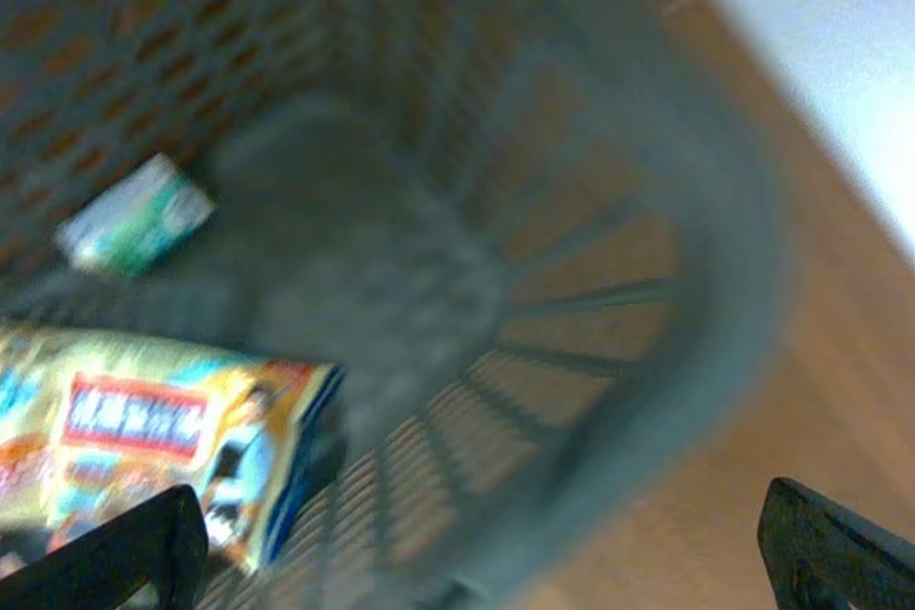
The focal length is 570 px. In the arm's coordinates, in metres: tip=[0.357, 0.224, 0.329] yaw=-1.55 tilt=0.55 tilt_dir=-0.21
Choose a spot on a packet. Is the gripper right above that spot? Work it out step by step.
Packet: at (120, 416)
Going straight down, the gripper lands at: (425, 396)
Offset right in the picture ≈ -0.187 m
Offset up in the picture ≈ -0.012 m
Picture right, in the arm's axes = (cos(yaw), sin(yaw)) = (cos(-1.55), sin(-1.55)) = (0.021, -1.000)
Picture up, in the arm's axes = (-sin(yaw), cos(yaw)) = (1.000, 0.021)
Move = offset right × picture right + offset up × picture up = -0.187 × (0.021, -1.000) + (-0.012) × (1.000, 0.021) = (-0.016, 0.187) m
Target = tip + move = (0.357, 0.224) + (-0.016, 0.187) = (0.341, 0.411) m
Distance to move = √((-0.016)² + 0.187²) = 0.188 m
Lined up (within 0.02 m)? 0.188 ≥ 0.02, so no
